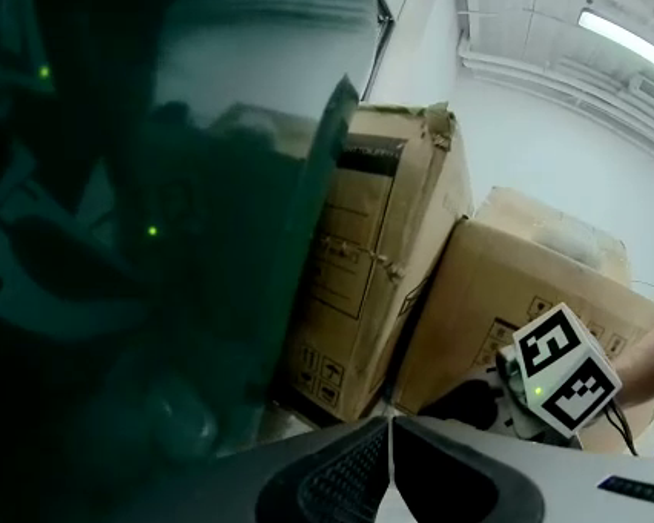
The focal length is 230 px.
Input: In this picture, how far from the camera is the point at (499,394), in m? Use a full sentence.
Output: In this image, the depth of the point at (499,394) is roughly 0.159 m.
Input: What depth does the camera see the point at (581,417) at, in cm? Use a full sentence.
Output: The point at (581,417) is at a depth of 8.0 cm.
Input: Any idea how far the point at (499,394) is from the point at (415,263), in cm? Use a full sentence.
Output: distance from the point at (499,394) to the point at (415,263) is roughly 18.4 cm
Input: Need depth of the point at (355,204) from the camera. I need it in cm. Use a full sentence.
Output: The distance between the lens and the point at (355,204) is 29.2 cm.
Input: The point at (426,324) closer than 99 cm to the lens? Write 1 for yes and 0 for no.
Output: 1
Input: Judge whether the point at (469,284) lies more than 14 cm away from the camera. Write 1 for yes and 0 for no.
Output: 1
